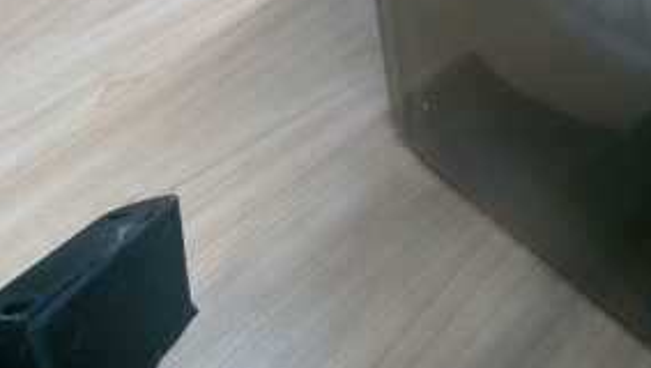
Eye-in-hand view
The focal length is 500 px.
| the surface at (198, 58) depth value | 228 millimetres |
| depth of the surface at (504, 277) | 151 millimetres |
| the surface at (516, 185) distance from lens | 147 millimetres |
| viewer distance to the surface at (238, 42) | 231 millimetres |
